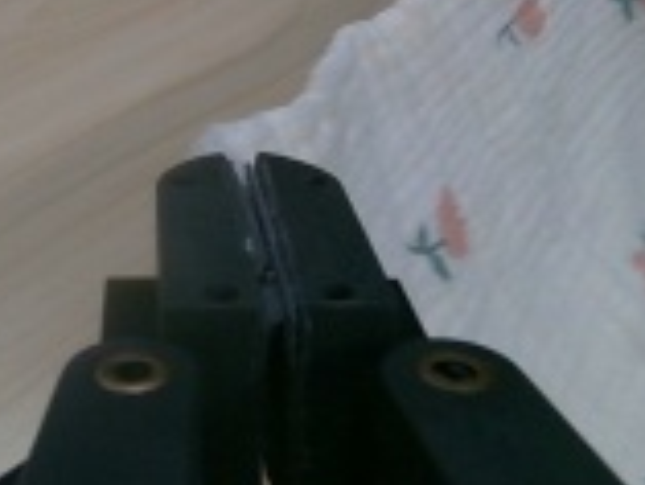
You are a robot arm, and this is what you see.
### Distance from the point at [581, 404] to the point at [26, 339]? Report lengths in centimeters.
15.2 centimeters

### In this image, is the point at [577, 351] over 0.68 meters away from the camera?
no

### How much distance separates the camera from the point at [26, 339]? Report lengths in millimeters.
208 millimeters

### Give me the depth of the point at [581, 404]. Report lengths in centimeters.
26.5 centimeters

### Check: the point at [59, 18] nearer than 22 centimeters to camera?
no

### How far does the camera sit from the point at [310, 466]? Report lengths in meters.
0.081 meters

